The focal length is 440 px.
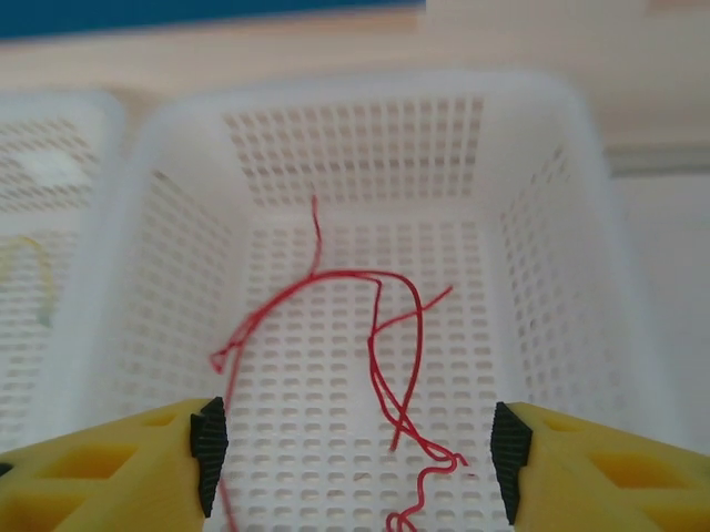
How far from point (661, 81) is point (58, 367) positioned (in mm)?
403

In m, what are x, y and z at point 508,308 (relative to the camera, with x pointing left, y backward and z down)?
(-0.101, -0.282, 0.028)

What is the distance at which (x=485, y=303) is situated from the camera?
297mm

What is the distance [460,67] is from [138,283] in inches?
8.92

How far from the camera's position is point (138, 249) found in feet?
0.79

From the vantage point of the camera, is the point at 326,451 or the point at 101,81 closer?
the point at 326,451

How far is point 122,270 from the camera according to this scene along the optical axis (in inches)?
9.04

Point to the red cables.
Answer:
(383, 333)

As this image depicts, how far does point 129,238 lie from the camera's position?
0.779 feet

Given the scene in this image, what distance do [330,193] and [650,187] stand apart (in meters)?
0.24

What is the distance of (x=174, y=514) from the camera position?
0.07 meters

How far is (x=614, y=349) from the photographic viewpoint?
0.19m

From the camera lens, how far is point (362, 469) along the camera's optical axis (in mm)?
261

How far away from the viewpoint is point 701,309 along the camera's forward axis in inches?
11.32

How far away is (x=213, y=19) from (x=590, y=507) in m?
0.29

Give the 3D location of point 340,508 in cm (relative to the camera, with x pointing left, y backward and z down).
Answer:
(0.8, -25.4, 14.2)

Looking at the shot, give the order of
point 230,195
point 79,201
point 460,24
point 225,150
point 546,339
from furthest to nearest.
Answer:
point 79,201
point 230,195
point 225,150
point 460,24
point 546,339

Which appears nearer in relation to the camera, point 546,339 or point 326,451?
point 546,339
